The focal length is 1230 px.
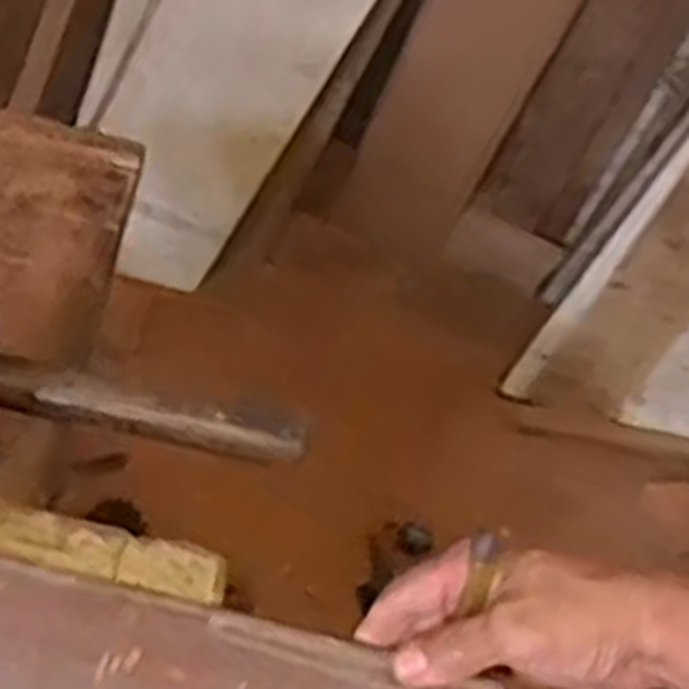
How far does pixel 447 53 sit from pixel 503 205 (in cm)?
29.0

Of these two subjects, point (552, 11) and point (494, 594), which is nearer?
point (494, 594)

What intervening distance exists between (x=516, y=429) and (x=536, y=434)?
30mm

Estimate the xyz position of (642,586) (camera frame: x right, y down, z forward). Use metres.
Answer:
(0.130, 0.107, 0.571)

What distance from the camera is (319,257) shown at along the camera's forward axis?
1.866m

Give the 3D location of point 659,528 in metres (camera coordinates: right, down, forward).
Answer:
(0.437, 0.261, 1.828)

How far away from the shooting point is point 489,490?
1.838m

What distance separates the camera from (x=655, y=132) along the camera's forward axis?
6.114ft

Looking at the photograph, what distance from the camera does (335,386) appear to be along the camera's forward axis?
182.5 cm

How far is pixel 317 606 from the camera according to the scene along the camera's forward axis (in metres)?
1.616

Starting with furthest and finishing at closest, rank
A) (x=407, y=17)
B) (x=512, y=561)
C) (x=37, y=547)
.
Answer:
(x=407, y=17), (x=37, y=547), (x=512, y=561)

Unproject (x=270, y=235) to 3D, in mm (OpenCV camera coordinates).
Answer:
(-110, -158, 1801)

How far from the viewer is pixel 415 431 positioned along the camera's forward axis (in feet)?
5.980

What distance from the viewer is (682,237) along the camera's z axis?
1.669 meters

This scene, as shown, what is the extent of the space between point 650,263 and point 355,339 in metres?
0.413

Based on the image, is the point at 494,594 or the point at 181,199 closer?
the point at 494,594

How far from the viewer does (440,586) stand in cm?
61.1

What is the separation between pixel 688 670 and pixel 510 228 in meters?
1.450

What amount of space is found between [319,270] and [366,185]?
0.469ft

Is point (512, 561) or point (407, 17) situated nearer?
point (512, 561)

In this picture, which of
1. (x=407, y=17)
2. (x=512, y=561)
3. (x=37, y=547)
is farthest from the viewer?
(x=407, y=17)

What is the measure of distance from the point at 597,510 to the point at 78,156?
1.137m

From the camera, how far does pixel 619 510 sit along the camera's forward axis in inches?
72.79
